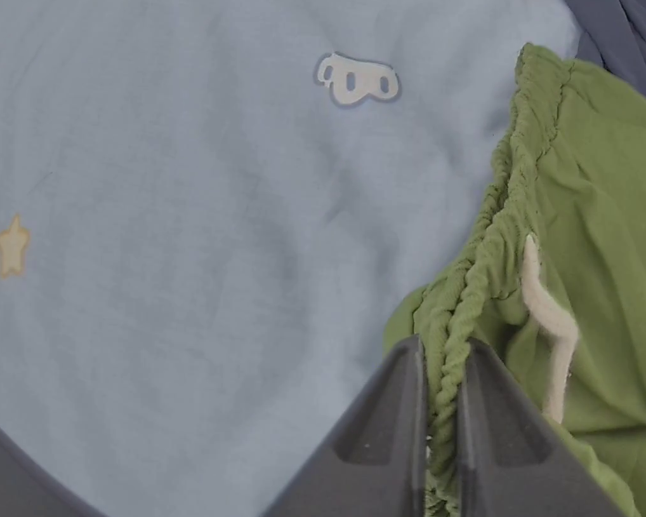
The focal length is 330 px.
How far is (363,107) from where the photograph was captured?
16.9 cm

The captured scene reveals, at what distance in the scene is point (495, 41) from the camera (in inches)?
6.60

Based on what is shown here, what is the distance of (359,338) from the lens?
0.151 meters

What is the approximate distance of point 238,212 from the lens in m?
0.166

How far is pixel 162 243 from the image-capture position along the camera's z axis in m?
0.167

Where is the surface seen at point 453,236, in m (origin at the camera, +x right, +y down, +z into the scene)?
(0.062, -0.009, 0.152)

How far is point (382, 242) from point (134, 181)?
136mm

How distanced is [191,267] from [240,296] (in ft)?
0.093

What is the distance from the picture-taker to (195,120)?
17.7 cm

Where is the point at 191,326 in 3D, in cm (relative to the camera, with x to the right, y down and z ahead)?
(-6.2, 3.3, 16.0)

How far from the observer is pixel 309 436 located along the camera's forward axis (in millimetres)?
146

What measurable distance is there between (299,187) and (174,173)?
0.069m

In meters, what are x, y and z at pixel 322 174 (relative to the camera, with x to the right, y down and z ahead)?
(-0.001, -0.041, 0.165)

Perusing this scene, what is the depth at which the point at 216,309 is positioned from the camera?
16.0 cm

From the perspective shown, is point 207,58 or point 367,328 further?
point 207,58

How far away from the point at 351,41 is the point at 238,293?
6.23 inches

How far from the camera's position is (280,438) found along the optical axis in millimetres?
148

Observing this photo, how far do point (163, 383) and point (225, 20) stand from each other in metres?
0.214

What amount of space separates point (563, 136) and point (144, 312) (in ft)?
0.753
